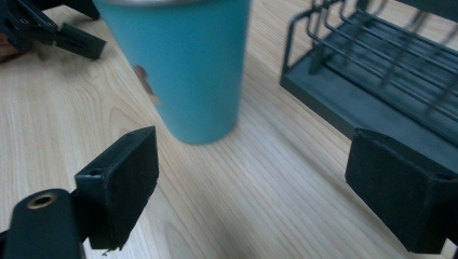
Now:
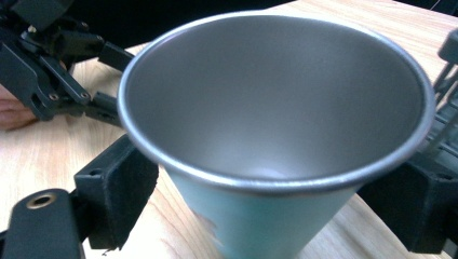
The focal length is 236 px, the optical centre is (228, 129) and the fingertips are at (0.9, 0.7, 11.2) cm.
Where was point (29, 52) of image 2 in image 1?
out of view
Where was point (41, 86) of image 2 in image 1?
[12, 12]
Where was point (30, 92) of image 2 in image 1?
[3, 17]
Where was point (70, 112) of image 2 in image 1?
[41, 39]
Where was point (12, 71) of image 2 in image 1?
out of view
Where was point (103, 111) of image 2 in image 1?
[71, 40]
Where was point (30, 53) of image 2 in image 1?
out of view
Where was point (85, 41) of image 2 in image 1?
out of view
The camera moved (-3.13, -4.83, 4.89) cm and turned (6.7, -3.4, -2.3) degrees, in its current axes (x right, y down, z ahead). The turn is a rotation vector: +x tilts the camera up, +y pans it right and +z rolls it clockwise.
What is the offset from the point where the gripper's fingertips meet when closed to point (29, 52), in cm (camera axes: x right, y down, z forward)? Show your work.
Match in image 1: out of view, so can't triangulate
Depth ≈ 17.3 cm
Right of the camera ≈ -14.8 cm
Down from the camera ≈ -5.7 cm
From the fingertips = (right, down, depth) - fingertips = (-14.8, -5.7, 17.3) - (0.9, 0.7, 11.2) = (-15.7, -6.4, 6.1) cm
Would the fingertips close on that exact spot? no
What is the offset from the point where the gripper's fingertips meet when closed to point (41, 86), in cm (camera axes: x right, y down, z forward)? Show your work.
Match in image 1: (12, 12)
Lens distortion: small
With the camera's turn undone = (12, 12) rotated by (-6.7, 3.4, 2.3) degrees = (50, 42)
Parallax in y = 42 - 86 = -44 px
Pixels from centre = 42 - 129 = -87 px
Depth = (focal length * move down - pixels from centre * move ahead) / parallax = (236 * (-4.83) - (-87) * 4.89) / (-44) = (-1139.88 - (-425.43)) / (-44) = -714.45 / (-44) = 16.2 cm
Right of the camera ≈ -13.0 cm
Down from the camera ≈ -3.0 cm
From the fingertips = (right, down, depth) - fingertips = (-13.0, -3.0, 16.2) - (0.9, 0.7, 11.2) = (-13.9, -3.7, 5.0) cm
Would the fingertips close on that exact spot? no
